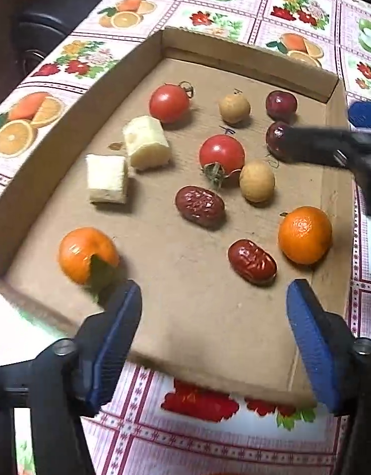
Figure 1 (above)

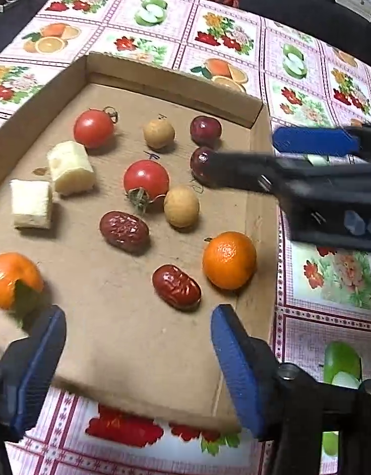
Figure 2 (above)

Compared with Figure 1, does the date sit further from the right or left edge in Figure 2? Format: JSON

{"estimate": "right"}

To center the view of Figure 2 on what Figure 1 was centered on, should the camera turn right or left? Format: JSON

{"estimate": "left"}

